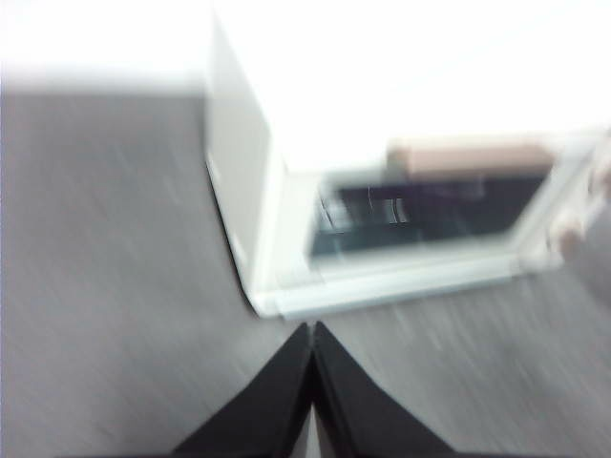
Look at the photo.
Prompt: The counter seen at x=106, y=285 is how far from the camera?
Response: 0.410 meters.

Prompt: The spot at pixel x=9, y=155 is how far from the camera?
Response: 0.535 meters.

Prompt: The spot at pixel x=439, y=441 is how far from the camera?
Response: 0.067 meters.

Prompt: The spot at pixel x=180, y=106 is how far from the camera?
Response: 0.703 meters.

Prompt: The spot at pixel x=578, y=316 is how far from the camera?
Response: 0.490 meters.

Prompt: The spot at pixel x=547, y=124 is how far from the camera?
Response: 0.342 meters.

